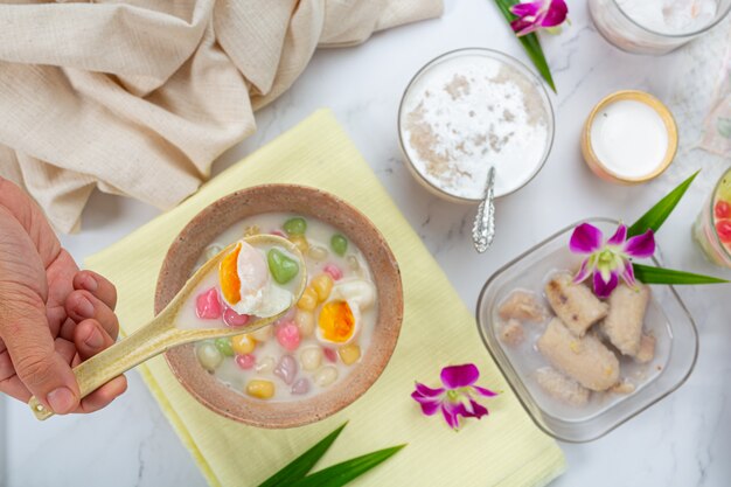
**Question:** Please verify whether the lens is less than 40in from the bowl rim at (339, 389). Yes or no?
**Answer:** yes

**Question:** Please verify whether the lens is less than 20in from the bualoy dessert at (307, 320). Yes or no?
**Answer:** no

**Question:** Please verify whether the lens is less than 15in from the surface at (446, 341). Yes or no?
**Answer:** no

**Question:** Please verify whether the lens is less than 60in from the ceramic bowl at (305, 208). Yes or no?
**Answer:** yes

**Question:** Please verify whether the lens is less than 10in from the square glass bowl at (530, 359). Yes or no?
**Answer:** no

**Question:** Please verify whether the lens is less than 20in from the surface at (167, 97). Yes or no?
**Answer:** no

